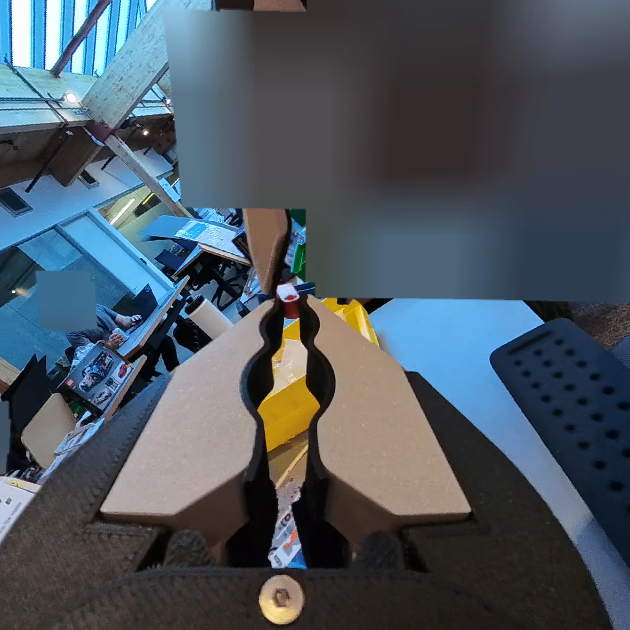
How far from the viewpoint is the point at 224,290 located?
493.2 centimetres

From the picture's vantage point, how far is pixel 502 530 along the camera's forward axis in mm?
62

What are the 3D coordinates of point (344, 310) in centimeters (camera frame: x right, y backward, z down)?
(5.5, -75.9, -0.8)

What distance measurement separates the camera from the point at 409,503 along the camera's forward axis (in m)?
0.065

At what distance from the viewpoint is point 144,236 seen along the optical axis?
1348 millimetres

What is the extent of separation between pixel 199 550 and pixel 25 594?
2.5 cm

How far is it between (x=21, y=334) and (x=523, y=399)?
218.14 inches

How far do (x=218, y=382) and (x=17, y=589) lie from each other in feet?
0.165

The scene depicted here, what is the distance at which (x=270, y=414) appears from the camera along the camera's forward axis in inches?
24.96

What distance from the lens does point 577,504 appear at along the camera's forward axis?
0.338m

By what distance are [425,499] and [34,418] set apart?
7.086 feet

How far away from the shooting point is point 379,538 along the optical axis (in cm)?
5.9

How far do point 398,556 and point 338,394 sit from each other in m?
0.037

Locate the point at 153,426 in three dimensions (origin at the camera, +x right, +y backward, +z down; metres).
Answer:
(-0.035, -0.078, 0.024)

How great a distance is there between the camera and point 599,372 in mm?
394

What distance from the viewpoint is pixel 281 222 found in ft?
0.451

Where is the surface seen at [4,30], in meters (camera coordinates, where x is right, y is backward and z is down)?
(-4.105, -4.965, -3.731)

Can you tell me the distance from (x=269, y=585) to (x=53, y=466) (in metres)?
2.273
